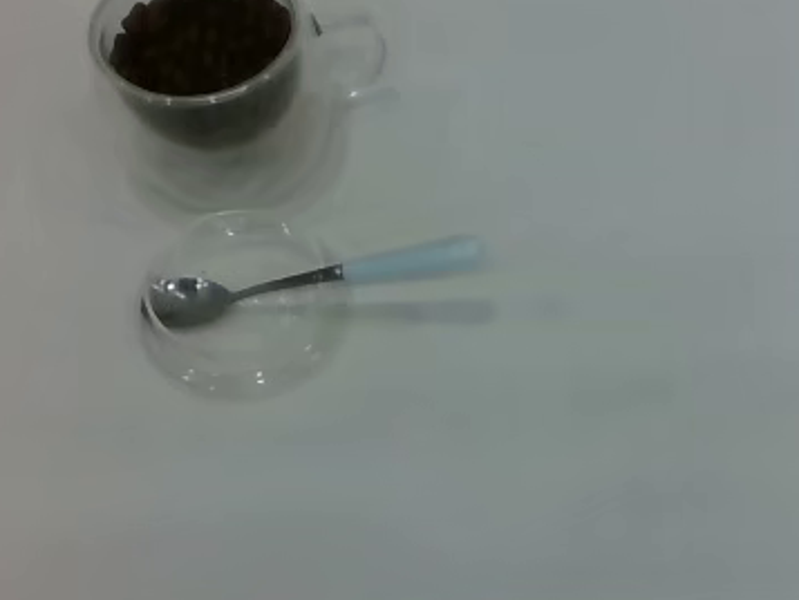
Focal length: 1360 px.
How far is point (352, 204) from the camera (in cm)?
60.1
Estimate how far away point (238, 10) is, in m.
0.575
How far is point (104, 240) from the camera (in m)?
0.594
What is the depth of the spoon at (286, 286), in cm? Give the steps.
True span: about 14.4 cm
Endpoints: (142, 307), (483, 258)
Span in pixels = sqrt((483 - 142)^2 + (307 - 258)^2) = 345 px
Distance = focal length * true span / span in pixels = 1360 * 14.4 / 345 = 56.8 cm
